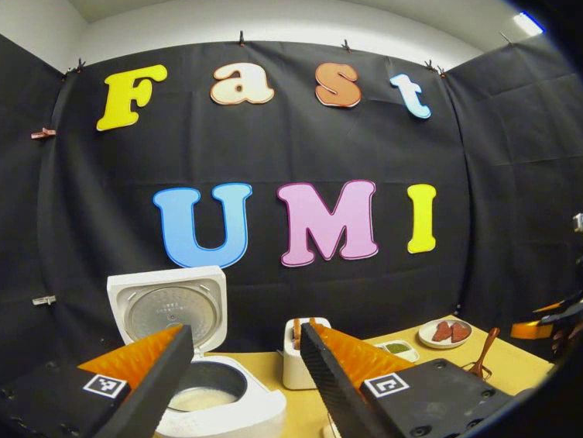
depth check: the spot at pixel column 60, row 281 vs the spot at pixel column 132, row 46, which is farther The spot at pixel column 132, row 46.
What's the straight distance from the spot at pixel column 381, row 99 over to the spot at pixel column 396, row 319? 98.4 cm.
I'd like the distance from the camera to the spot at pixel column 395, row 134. 86.4 cm.
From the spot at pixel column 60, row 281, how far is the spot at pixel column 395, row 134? 144.9 cm.
